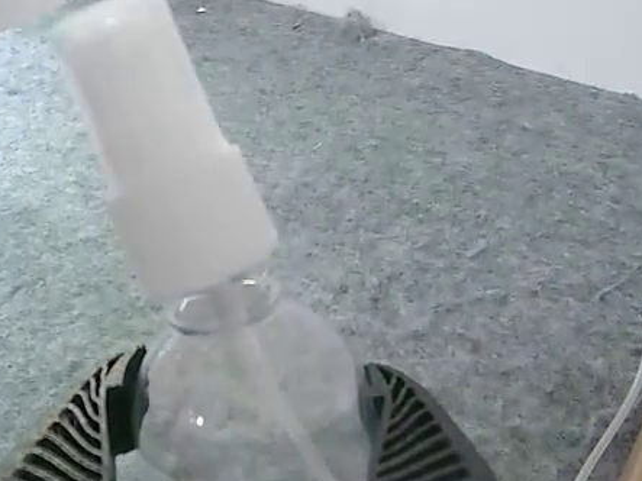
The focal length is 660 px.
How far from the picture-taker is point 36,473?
0.281ft

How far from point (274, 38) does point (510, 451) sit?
16.65 inches

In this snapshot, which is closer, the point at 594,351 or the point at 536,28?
the point at 594,351

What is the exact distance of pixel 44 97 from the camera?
1.684ft

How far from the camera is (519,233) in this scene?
0.393 meters

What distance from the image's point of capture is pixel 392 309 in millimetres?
358

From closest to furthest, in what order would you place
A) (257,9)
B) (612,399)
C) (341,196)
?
(612,399) < (341,196) < (257,9)

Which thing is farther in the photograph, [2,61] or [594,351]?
[2,61]

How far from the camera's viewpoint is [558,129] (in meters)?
0.461

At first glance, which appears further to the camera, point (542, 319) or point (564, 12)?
point (564, 12)

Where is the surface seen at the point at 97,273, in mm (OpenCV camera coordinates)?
(-127, 19, 366)

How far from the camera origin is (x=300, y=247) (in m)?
0.399

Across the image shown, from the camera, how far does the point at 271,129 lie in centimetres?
49.3

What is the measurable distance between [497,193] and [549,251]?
0.185 feet

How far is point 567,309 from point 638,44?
23.4cm

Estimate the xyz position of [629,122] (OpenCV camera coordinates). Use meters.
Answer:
(0.203, -0.078, 0.459)

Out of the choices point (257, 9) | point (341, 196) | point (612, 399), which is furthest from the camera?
point (257, 9)

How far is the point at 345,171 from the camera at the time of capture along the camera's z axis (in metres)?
0.449

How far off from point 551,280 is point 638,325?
0.150 ft

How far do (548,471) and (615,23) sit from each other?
0.331 m

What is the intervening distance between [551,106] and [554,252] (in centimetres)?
14.5

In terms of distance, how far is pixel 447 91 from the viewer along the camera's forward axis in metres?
0.504

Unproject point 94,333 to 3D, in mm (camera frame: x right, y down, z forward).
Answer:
(-118, 49, 335)
